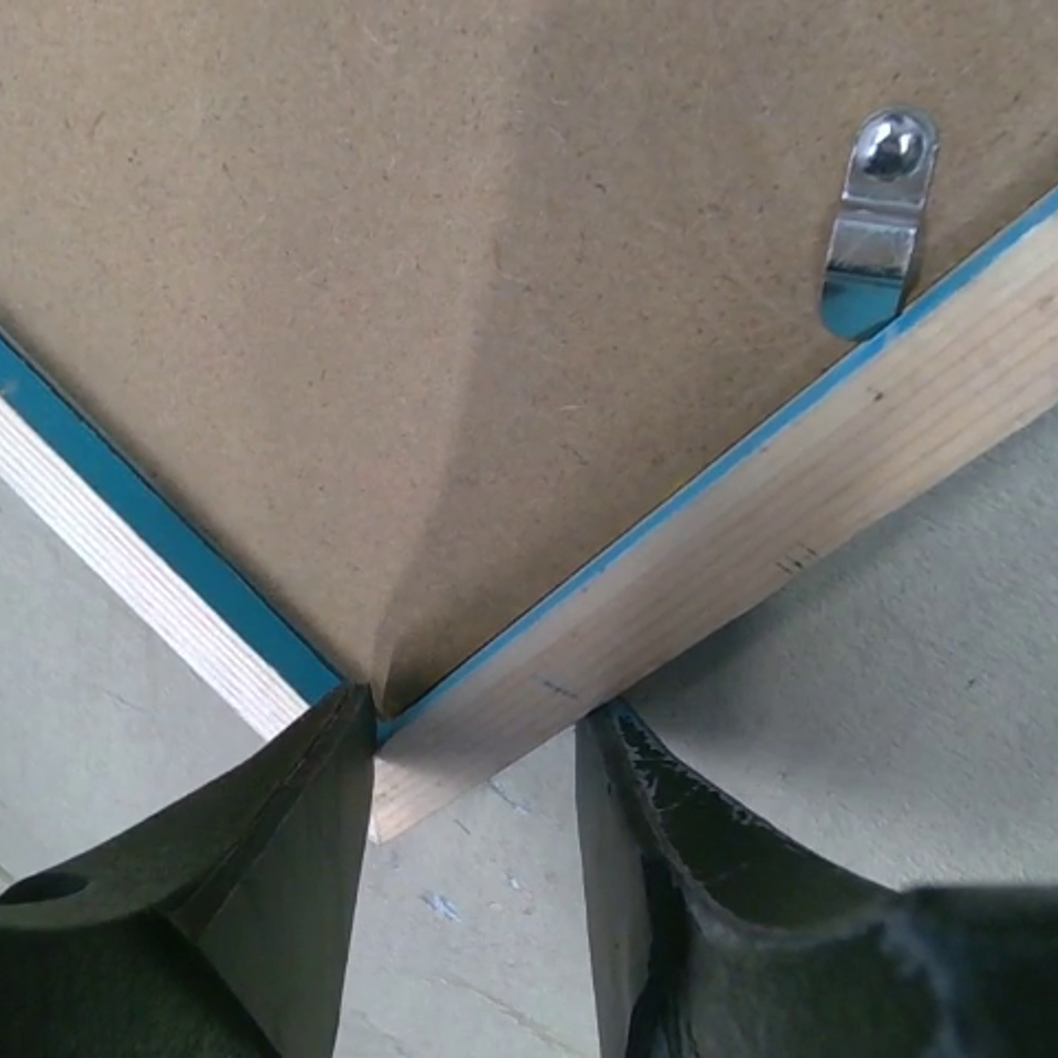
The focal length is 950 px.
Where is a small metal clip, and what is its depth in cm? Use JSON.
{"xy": [893, 153], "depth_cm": 9.0}
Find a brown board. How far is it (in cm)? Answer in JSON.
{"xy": [393, 247], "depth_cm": 11.7}
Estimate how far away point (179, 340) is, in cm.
13.9
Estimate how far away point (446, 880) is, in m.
0.19
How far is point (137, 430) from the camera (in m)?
0.15
